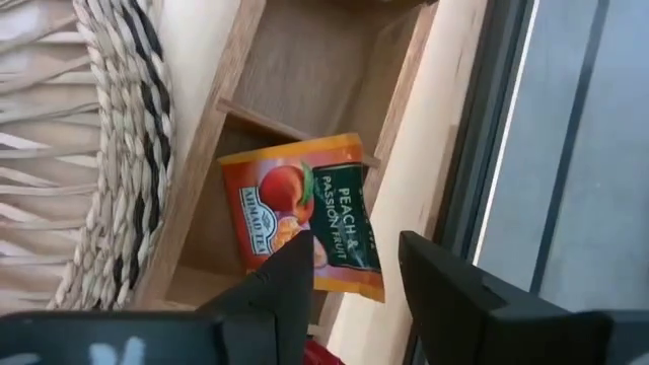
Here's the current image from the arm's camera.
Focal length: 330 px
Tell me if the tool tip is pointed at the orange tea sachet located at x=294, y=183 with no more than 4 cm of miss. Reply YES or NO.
YES
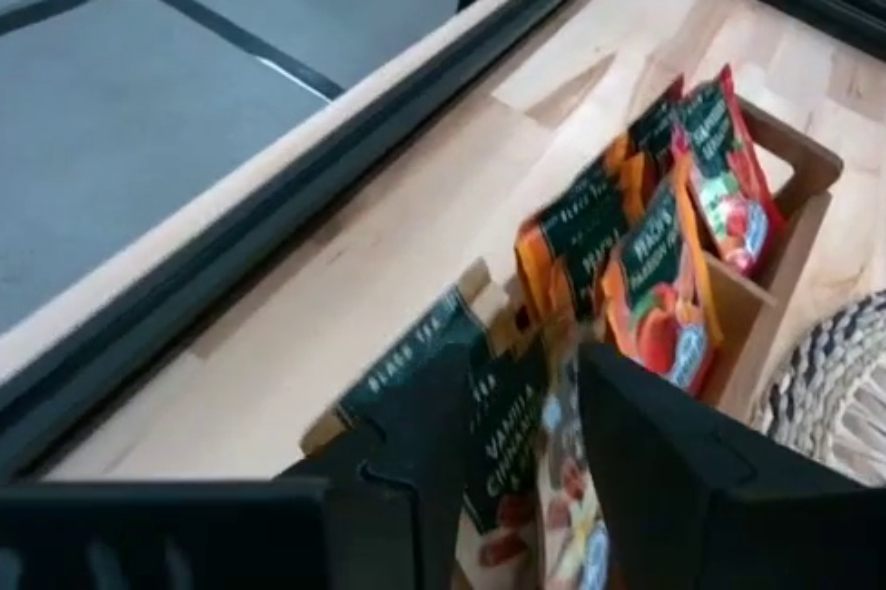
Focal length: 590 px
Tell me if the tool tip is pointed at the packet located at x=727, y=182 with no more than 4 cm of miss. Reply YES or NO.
NO
